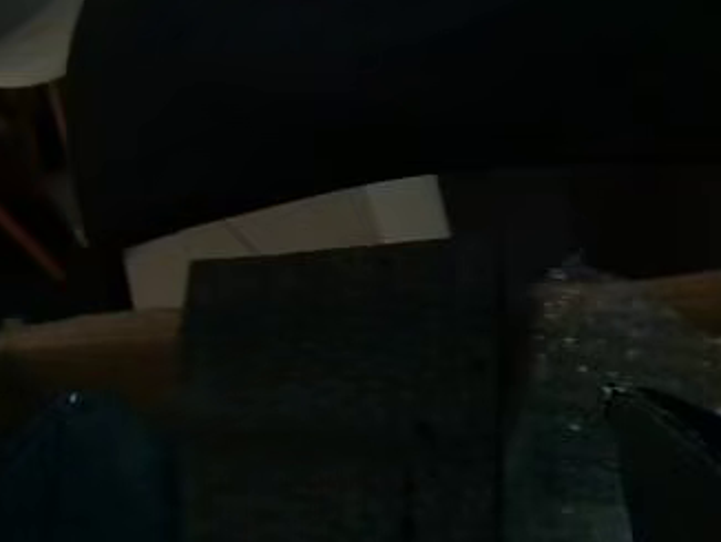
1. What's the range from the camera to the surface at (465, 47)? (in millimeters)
452
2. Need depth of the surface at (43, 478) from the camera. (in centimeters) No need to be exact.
9
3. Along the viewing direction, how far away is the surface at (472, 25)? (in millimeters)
447
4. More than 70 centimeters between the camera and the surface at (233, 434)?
no
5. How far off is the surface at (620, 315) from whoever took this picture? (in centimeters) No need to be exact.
36
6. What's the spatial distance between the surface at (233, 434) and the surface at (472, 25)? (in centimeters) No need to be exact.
23
